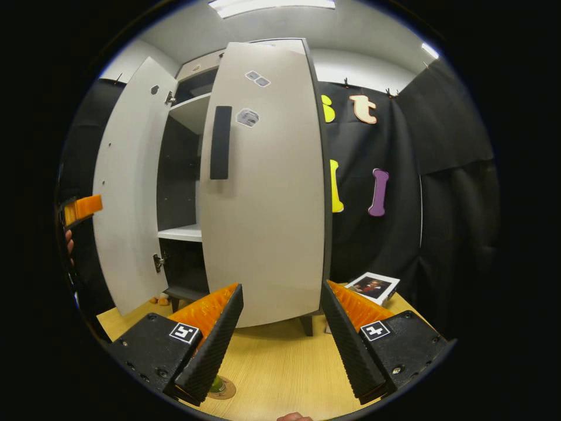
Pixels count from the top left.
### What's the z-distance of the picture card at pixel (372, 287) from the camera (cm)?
41.4 cm

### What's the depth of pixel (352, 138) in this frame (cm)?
76.2 cm

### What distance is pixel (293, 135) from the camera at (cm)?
30.2 cm

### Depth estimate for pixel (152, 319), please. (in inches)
2.3 in

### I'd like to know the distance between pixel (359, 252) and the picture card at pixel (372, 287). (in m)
0.447 m

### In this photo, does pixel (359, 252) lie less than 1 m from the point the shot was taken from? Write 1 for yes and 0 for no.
1

